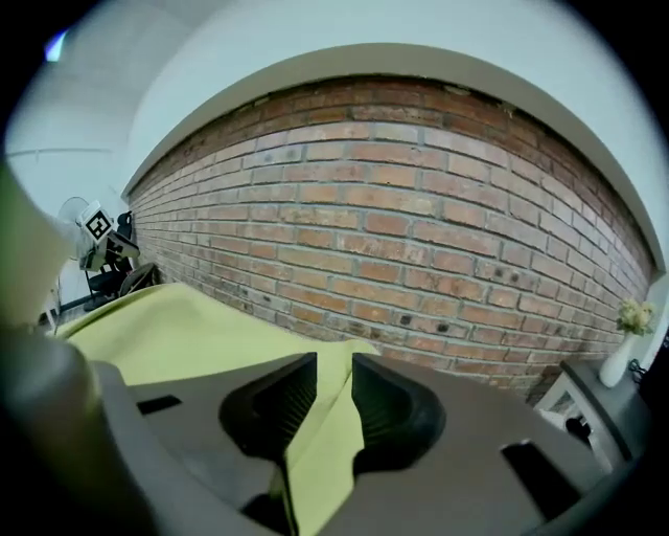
- Distance from camera to the point at 373,245: does it exceed 27 centimeters? Answer in JSON.
- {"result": true}
- The point at 229,254 is how far from the camera, in cm? Answer in JSON.
- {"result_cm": 53.4}
- is the point at 304,310 more distant from the lens than the point at 376,276
Answer in JSON.
- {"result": true}
